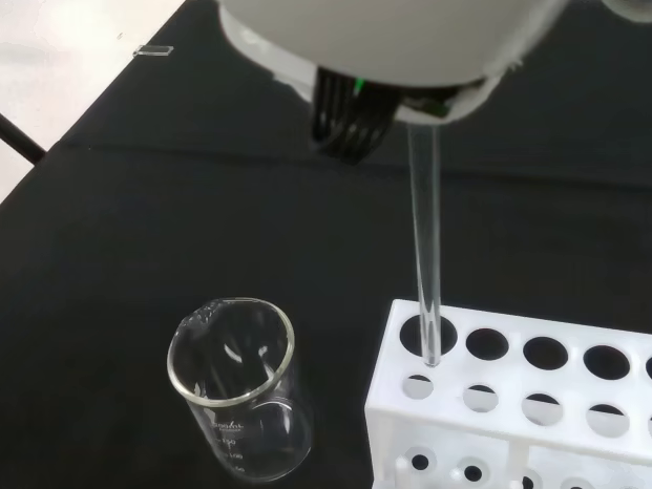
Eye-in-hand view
> Would you say the white rack @ (517, 415) sits under 70 centimetres away from the camera? (yes/no)
Yes.
> What depth would a depth sensor at the camera report for pixel (351, 456)? No need to be exact. Write numbers in words.
Forty centimetres.
> does the camera sit more than 100 centimetres from pixel (393, 195)
(yes/no)
No.
